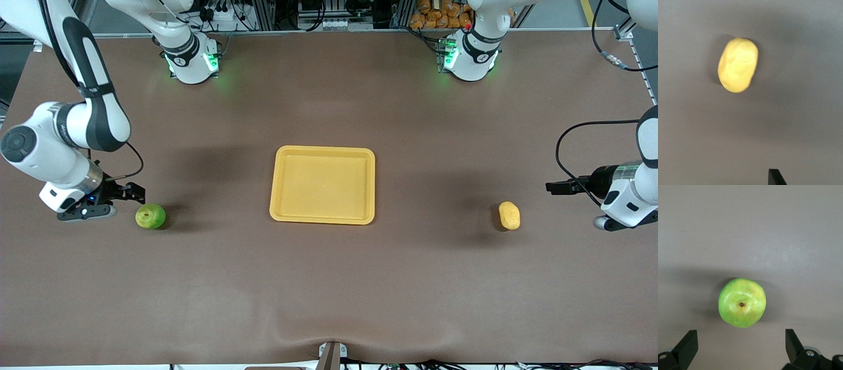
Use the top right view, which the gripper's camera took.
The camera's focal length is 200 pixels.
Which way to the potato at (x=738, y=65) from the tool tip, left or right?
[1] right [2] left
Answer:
[1] right
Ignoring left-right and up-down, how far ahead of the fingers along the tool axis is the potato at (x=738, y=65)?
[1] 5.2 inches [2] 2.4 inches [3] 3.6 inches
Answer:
[1] 5.2 inches
